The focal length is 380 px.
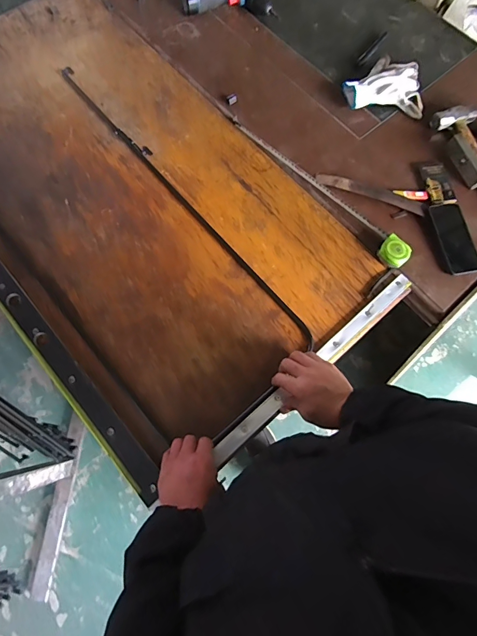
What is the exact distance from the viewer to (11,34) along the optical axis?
0.901 m

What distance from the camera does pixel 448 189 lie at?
0.835m

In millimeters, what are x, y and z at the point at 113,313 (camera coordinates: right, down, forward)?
(-244, -10, 726)

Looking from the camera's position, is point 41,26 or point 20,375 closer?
point 41,26

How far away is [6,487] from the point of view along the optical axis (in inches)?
31.80

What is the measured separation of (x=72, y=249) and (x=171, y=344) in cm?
29.0

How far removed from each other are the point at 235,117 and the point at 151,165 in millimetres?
234

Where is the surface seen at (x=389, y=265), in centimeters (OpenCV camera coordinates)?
(30.5, -10.8, 77.5)

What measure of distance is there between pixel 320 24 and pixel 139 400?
41.74 inches

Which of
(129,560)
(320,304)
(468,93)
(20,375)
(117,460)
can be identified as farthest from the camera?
(20,375)

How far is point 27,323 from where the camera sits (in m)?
0.700

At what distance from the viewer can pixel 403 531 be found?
0.802 feet

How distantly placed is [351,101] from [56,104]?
702mm

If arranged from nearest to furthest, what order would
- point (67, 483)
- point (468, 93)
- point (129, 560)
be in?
point (129, 560), point (468, 93), point (67, 483)

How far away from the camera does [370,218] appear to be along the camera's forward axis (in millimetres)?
818

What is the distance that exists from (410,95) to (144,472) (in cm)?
99.5

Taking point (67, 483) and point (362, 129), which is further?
point (67, 483)

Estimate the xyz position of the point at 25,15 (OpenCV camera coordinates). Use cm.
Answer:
(-54.8, -77.9, 91.6)

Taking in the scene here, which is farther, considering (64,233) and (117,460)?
(64,233)

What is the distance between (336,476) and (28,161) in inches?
34.55

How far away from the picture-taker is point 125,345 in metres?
0.708

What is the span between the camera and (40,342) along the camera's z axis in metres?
0.692

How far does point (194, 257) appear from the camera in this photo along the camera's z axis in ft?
2.534
